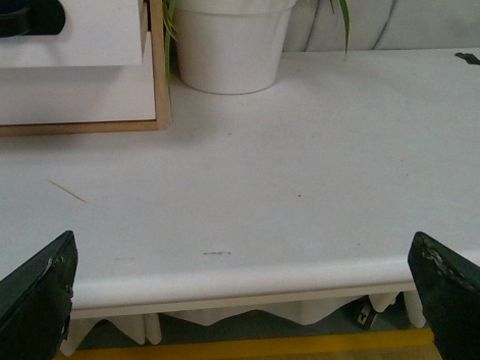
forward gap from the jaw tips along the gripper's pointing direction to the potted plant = 434mm
